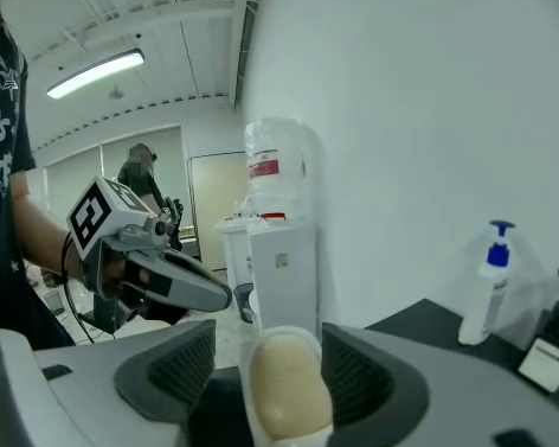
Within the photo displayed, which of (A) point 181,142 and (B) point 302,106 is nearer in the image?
(B) point 302,106

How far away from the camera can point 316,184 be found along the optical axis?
2.380 ft

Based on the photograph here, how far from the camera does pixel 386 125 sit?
35.5cm

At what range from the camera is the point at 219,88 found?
2.540 metres

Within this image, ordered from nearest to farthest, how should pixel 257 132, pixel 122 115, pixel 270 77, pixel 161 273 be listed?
pixel 161 273, pixel 257 132, pixel 270 77, pixel 122 115

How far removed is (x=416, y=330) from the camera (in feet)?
0.713

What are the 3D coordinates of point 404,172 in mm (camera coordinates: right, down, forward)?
(263, -111, 336)

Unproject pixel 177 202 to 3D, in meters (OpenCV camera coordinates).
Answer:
(-1.495, -0.334, 2.388)

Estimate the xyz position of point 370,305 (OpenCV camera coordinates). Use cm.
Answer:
(27.0, 23.5, 46.7)

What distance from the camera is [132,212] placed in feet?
0.497

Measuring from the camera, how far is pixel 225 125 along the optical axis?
2.848 metres

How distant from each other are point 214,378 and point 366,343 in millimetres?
219

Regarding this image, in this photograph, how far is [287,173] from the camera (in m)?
0.732

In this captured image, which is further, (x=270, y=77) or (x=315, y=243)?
(x=270, y=77)

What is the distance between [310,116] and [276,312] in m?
0.862

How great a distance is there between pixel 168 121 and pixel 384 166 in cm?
352.7

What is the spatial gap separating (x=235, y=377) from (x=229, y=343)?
130.4cm

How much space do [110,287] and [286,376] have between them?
19.6cm

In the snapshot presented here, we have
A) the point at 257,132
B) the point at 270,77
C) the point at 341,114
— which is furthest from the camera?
the point at 270,77

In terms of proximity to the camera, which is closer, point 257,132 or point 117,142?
point 257,132

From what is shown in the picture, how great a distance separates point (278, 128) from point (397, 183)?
0.535 meters

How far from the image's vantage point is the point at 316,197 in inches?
29.16

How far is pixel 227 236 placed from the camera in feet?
4.487
